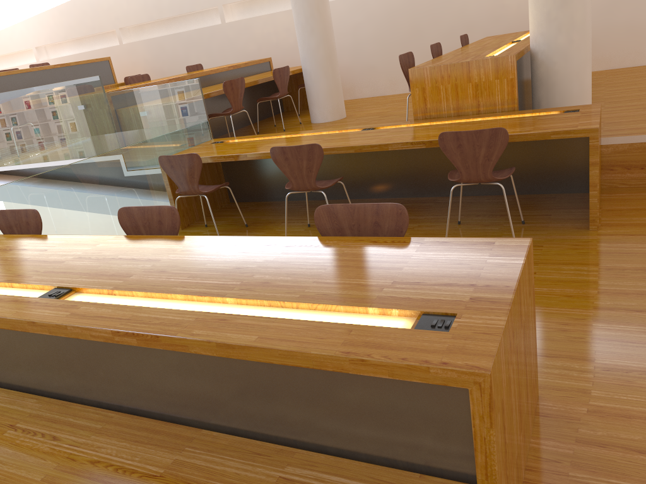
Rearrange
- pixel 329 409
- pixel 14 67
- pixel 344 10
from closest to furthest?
pixel 329 409 → pixel 344 10 → pixel 14 67

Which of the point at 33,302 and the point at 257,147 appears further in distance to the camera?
the point at 257,147

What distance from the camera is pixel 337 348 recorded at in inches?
53.4

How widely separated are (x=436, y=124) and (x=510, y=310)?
2764mm

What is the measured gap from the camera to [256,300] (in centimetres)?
170

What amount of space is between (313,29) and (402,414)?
5.60 metres

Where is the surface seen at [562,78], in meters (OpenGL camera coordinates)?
(1.76, 1.21, -4.12)

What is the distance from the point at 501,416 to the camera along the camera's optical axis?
130 cm

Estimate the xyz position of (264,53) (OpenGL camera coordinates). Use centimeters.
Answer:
(-91, 291, -864)

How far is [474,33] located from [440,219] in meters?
4.38

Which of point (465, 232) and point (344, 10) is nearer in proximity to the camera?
point (465, 232)

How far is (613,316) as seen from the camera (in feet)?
7.85

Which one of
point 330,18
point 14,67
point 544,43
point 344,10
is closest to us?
point 544,43

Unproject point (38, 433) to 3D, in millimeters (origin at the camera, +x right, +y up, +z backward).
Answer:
(-901, -607, -1774)

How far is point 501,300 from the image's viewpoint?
1.44 m

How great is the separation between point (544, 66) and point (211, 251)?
317 cm

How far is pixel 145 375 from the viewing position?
5.58ft

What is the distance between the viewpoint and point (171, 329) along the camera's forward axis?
5.24 feet

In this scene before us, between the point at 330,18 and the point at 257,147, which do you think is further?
the point at 330,18

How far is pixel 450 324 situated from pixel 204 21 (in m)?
8.91

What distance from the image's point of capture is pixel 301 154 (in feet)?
11.7

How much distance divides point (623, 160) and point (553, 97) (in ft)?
2.46

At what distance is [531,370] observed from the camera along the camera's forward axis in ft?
5.89
